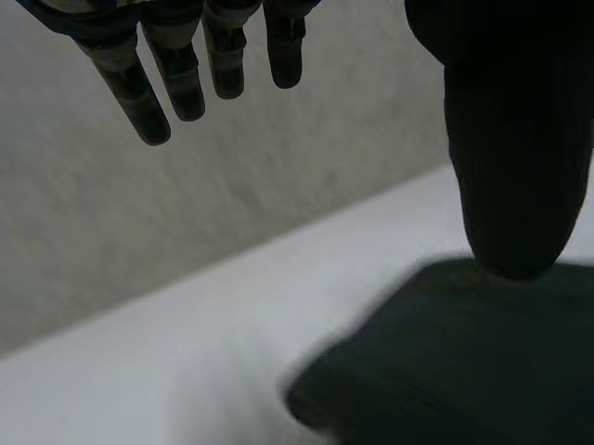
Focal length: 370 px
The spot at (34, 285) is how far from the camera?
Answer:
542 mm
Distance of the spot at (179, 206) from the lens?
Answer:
614 mm
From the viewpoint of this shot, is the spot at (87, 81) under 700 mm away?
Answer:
Yes
